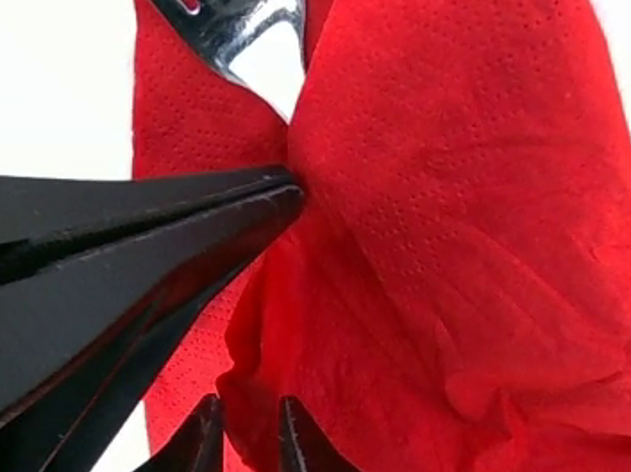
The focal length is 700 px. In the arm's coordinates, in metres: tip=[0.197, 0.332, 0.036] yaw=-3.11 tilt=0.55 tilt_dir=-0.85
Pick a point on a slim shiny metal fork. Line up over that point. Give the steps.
Slim shiny metal fork: pixel (243, 25)
Spot straight below the gripper: (274, 376)
Gap right in the picture ~ -0.008 m
Gap up in the picture ~ 0.075 m
Picture right, in the arm's axes = (cos(yaw), sin(yaw)) = (cos(-3.11), sin(-3.11)) = (-1.000, -0.032)
Picture up, in the arm's axes = (-sin(yaw), cos(yaw)) = (0.032, -1.000)
Move = gap right * picture right + gap up * picture up = -0.008 * (-1.000, -0.032) + 0.075 * (0.032, -1.000) = (0.010, -0.075) m
New position = tip + move = (0.197, 0.332) + (0.010, -0.075) = (0.207, 0.257) m
Distance to move = sqrt(0.010**2 + (-0.075)**2) = 0.076 m
Lined up before the move (within 0.02 m)? 0.076 >= 0.02, so no
